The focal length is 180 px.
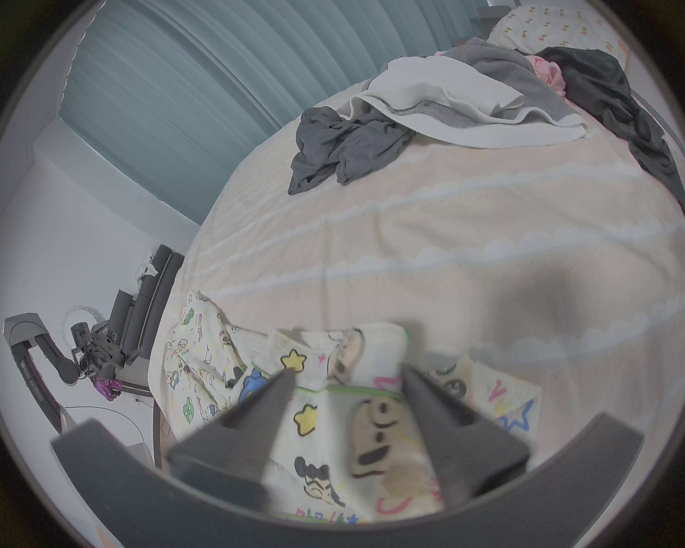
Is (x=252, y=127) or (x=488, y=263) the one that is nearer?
(x=488, y=263)

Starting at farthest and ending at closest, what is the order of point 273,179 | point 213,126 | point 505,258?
point 213,126
point 273,179
point 505,258

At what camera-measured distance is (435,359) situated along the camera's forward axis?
0.361ft

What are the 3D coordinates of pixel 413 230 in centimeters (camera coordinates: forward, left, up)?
(16.1, -6.6, 4.1)

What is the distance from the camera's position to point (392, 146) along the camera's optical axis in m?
0.209

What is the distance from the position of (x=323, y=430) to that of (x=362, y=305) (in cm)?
9.8

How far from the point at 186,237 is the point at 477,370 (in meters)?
2.615

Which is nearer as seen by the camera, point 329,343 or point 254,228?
point 329,343

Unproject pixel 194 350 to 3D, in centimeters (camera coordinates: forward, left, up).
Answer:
(27.1, 27.5, -14.0)

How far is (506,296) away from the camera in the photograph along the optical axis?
0.327 ft

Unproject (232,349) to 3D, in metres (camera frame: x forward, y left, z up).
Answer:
(0.204, 0.139, -0.095)

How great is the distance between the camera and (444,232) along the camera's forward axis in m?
0.144

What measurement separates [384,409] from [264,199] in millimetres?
463

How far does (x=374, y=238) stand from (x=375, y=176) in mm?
105

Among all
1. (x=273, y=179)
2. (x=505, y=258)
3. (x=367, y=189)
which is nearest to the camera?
(x=505, y=258)

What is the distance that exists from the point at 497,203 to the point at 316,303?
7.67 inches

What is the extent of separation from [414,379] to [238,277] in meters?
0.318

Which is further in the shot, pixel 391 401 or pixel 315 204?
pixel 315 204

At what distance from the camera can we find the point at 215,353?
0.223m

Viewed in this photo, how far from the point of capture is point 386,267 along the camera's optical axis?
0.160 meters

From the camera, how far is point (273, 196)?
387mm

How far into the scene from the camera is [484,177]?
14.1 cm

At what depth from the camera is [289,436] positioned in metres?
0.092
